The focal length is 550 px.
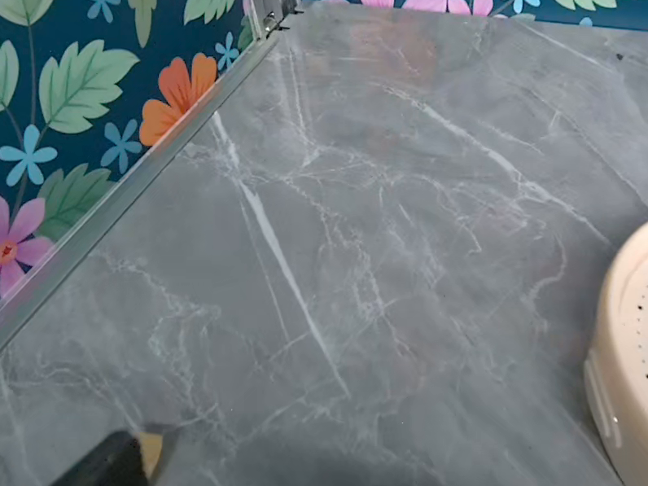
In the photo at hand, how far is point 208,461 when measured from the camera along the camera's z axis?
0.216 metres

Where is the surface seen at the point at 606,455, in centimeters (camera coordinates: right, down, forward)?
(9.8, 6.8, 18.7)

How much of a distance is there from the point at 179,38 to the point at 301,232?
8.45 inches

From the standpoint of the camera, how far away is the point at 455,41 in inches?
15.27

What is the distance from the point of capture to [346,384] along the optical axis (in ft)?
0.734

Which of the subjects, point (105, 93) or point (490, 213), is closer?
point (490, 213)

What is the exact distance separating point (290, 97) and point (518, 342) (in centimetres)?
22.6

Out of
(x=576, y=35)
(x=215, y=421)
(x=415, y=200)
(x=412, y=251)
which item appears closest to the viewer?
(x=215, y=421)

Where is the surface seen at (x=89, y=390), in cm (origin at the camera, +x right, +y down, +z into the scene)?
(-8.8, 5.1, 24.6)

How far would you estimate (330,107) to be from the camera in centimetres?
35.6

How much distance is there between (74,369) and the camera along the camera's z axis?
25.4 centimetres

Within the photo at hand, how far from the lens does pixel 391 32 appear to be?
1.355 ft

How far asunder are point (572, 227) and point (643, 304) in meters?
0.071

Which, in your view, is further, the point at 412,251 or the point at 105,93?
the point at 105,93

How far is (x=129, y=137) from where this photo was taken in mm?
398

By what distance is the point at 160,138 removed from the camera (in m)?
0.421

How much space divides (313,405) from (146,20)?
0.286 meters

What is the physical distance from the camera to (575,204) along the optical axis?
260mm

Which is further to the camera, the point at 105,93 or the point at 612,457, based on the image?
the point at 105,93

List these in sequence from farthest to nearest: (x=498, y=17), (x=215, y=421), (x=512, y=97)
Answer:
(x=498, y=17) → (x=512, y=97) → (x=215, y=421)

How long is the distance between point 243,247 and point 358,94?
137 millimetres

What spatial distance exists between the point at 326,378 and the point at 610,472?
0.106 m

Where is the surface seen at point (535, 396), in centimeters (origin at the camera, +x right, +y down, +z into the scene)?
(7.9, 5.3, 20.4)
